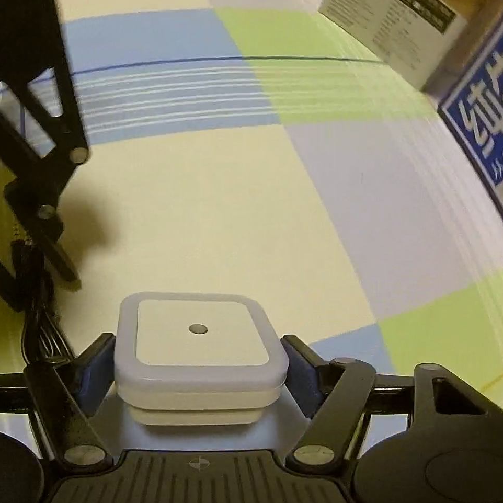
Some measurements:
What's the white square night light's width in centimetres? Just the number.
5.1
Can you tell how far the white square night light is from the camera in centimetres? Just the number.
11.1
